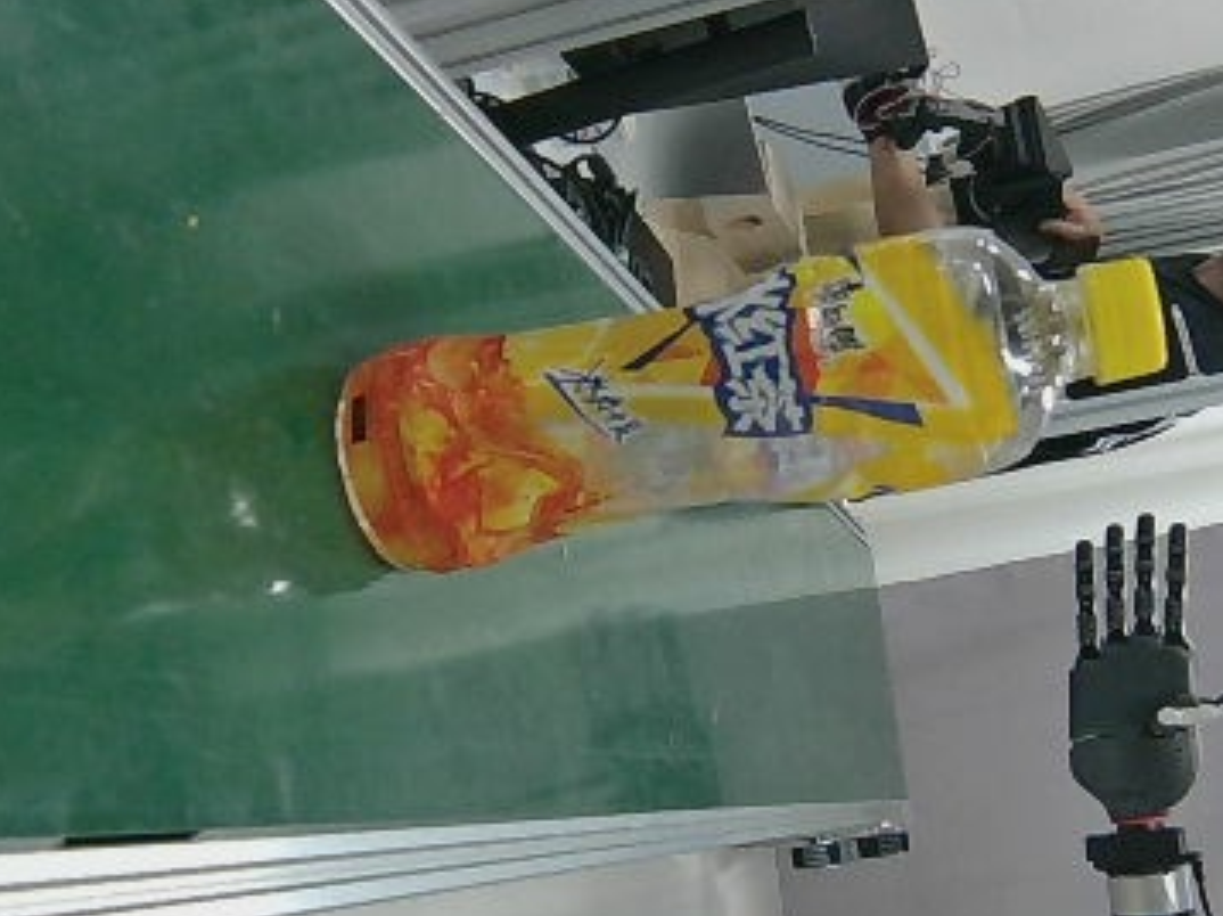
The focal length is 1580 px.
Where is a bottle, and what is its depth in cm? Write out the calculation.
Position in the image: (913, 360)
Endpoints: (343, 483), (1158, 309)
Size in the image = sqrt((1158 - 343)**2 + (483 - 309)**2) = 833 px
Real size ~ 21.9 cm
Distance = focal length * real size / size in the image = 1580 * 21.9 / 833 = 41.5 cm
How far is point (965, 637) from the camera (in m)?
1.831
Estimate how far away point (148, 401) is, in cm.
33.7
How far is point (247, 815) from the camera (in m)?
0.350
